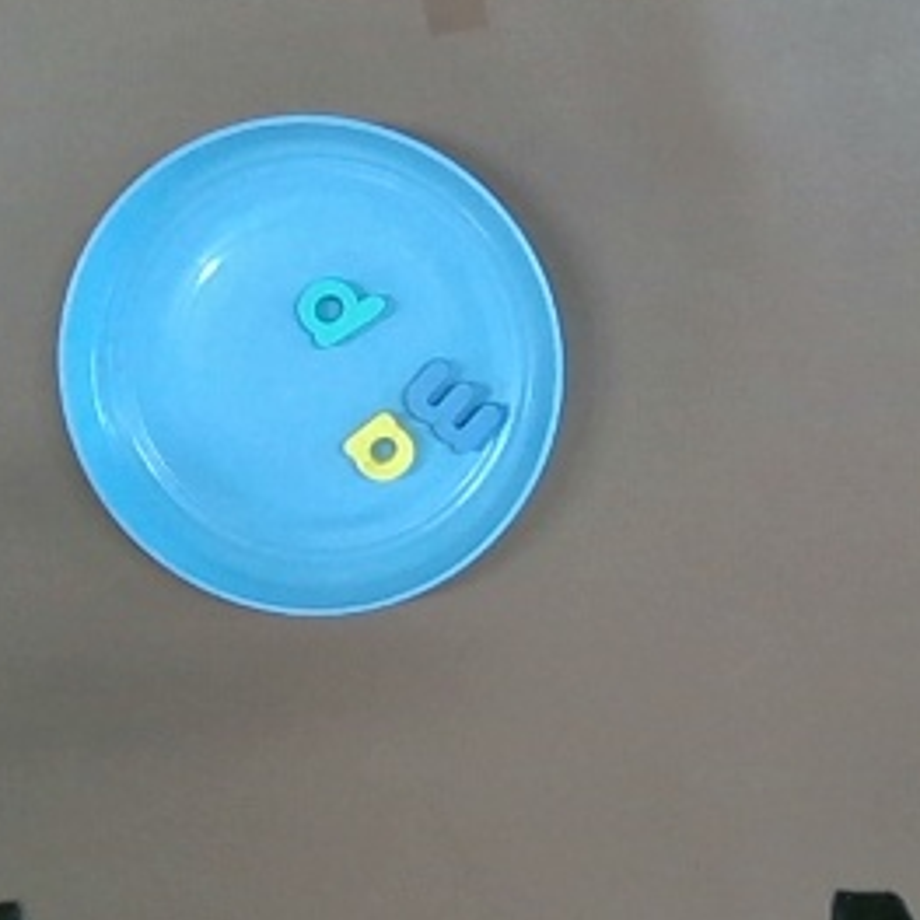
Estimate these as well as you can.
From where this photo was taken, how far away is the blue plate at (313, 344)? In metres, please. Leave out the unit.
0.552

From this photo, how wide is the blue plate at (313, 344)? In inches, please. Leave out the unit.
7.8

